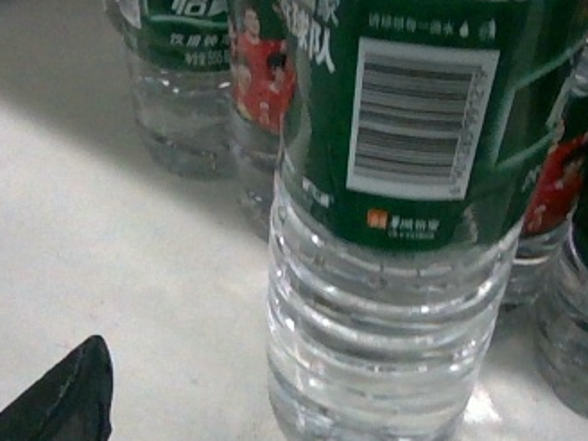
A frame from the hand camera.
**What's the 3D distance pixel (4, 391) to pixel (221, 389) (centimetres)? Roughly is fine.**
7 cm.

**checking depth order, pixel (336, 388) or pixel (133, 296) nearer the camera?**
Pixel (336, 388).

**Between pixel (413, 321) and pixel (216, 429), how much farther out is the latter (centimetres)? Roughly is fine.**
8 cm.

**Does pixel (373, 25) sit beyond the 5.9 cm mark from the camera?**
Yep.

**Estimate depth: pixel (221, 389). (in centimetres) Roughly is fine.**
25 cm.

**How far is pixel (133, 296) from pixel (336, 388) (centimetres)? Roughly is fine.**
12 cm.

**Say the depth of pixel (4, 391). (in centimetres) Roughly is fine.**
25 cm.

